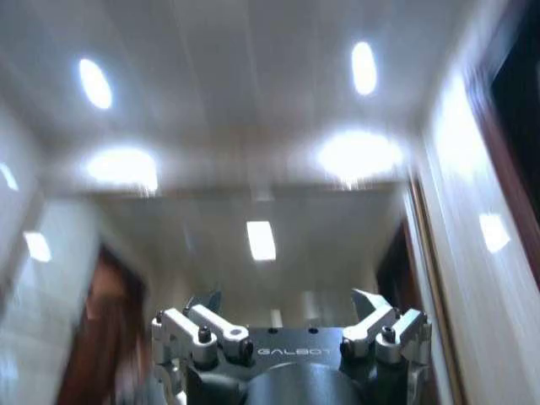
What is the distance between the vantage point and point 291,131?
6.411 feet
